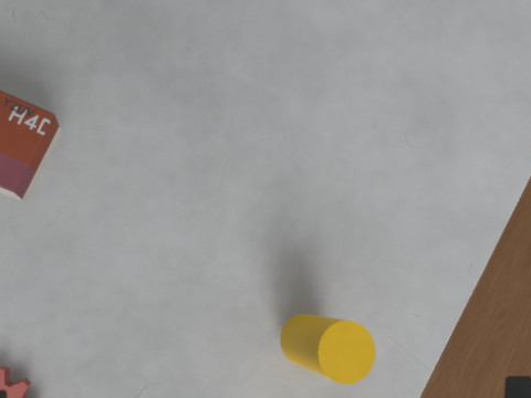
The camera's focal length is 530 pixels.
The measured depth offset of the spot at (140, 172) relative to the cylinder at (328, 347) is 0.049 metres.
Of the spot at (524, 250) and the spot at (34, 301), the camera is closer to the spot at (34, 301).
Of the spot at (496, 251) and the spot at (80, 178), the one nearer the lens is the spot at (80, 178).
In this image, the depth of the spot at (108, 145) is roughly 0.278 metres.
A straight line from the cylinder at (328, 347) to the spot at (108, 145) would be 0.152 metres long.
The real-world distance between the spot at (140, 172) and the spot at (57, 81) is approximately 0.064 metres.
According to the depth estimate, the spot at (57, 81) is 0.277 metres from the camera.
